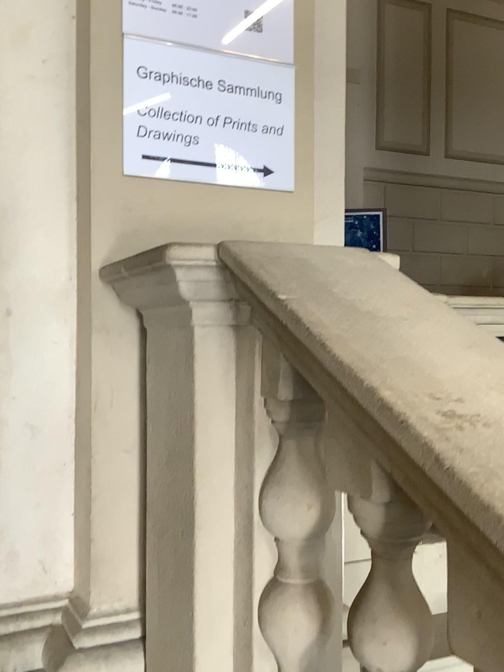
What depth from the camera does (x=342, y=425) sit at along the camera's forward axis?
1.03 meters

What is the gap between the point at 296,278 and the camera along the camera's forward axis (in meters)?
1.12

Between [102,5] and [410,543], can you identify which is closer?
[410,543]

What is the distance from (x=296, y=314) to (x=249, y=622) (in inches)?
24.0

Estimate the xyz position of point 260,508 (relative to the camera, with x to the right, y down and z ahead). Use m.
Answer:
(0.01, 0.29, 1.28)

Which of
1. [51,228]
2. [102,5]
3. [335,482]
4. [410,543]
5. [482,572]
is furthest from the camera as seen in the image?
[51,228]

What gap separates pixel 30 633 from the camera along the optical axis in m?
1.68

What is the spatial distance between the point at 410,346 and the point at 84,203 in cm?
107

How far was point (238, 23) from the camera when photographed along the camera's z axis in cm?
180

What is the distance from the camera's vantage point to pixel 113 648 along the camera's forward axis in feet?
5.30

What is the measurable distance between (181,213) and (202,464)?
614mm

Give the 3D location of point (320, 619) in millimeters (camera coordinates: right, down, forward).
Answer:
(134, 548, 1483)

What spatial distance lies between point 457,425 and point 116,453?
105cm

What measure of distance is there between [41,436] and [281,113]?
3.11 feet

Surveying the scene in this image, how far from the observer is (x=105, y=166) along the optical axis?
1684 millimetres

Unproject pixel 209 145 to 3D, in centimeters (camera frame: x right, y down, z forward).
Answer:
(-10, -44, 177)

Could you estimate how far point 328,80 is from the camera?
205 centimetres

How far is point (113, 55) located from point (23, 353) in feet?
2.25

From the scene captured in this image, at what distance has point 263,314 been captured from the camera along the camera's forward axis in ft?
3.60

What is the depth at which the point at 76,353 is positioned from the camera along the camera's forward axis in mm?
1792

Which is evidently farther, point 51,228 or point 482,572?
point 51,228

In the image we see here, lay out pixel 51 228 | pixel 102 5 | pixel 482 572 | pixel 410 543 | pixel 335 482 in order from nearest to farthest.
pixel 482 572, pixel 410 543, pixel 335 482, pixel 102 5, pixel 51 228

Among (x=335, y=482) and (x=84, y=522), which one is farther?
(x=84, y=522)
